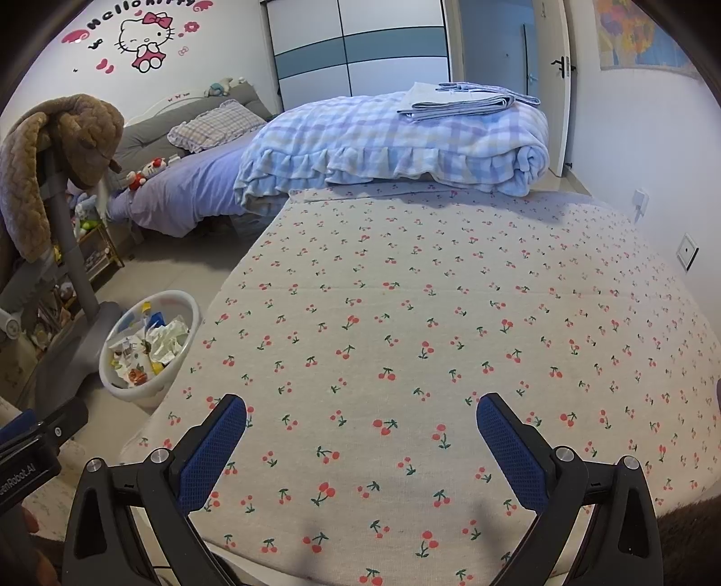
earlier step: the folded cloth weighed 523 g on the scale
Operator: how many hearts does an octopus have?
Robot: an octopus has three hearts.
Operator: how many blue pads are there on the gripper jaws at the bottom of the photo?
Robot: there are two blue pads.
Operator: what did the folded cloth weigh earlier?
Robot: 523 g
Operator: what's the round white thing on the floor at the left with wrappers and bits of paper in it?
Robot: a trash bin
Operator: What distance separates the spot at pixel column 374, row 192 from the camera?
Robot: 0.479 metres
Operator: Please verify whether the lens is less than 0.14 metres from the spot at pixel column 193, row 329. Reply YES or NO.
Robot: NO
Operator: I need to know which is nearer the camera, the folded blanket at column 397, row 140 or the table at column 406, row 316.
Robot: the table
Operator: whats closer to the camera the spot at pixel column 338, row 406 or the spot at pixel column 241, row 175
Robot: the spot at pixel column 338, row 406
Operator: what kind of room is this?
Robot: a bedroom
